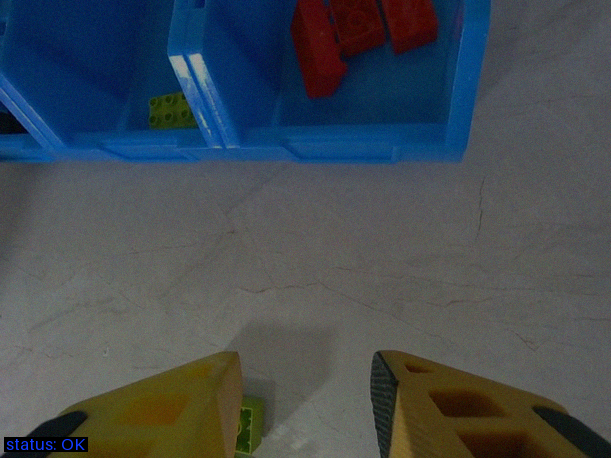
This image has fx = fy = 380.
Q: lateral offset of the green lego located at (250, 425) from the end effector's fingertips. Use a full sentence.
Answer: The left/right gap between the gripper fingers and the green lego located at (250, 425) measures 1.5 inches left.
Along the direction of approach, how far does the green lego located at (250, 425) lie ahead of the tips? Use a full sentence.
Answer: The gripper's remaining advance to be level with the green lego located at (250, 425) is 4.2 inches.
